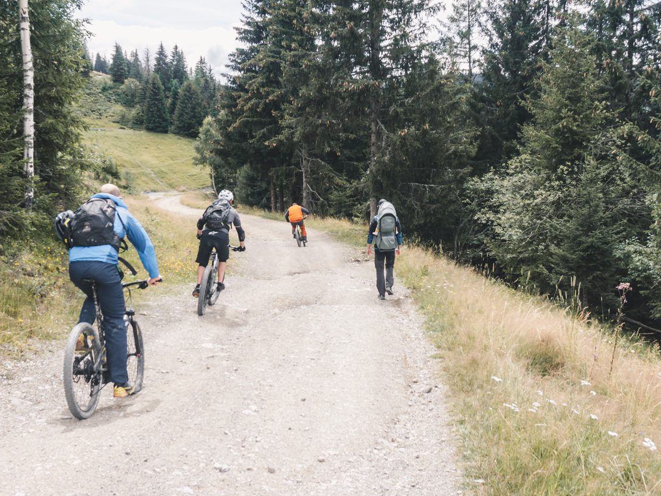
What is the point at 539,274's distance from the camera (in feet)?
65.4

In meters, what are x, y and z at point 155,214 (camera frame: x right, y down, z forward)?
(-8.88, -1.72, 23.52)

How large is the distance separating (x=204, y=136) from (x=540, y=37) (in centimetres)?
3500

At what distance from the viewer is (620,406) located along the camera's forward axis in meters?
6.10

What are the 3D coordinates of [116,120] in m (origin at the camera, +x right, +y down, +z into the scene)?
(-6.02, -3.60, 12.96)

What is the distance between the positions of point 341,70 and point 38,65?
12386 mm

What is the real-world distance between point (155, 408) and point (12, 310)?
3927mm

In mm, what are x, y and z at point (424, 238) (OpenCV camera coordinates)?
(4939, -559, 25222)

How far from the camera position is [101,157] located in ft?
44.6

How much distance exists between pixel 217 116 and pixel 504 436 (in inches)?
1262

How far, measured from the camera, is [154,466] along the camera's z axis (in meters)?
4.30

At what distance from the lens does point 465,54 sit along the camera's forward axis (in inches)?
1232

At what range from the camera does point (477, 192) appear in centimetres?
2471

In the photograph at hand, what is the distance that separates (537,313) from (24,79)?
12184mm

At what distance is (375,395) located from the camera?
20.8 feet

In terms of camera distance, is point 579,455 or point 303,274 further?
point 303,274

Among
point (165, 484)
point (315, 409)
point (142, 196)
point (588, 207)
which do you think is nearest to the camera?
point (165, 484)

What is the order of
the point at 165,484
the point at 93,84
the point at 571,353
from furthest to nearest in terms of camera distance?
the point at 93,84
the point at 571,353
the point at 165,484

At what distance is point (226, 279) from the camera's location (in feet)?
42.9

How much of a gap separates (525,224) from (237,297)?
1299cm

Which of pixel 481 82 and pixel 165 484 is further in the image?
pixel 481 82

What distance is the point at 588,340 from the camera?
845 centimetres

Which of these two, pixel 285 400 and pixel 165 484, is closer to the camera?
pixel 165 484
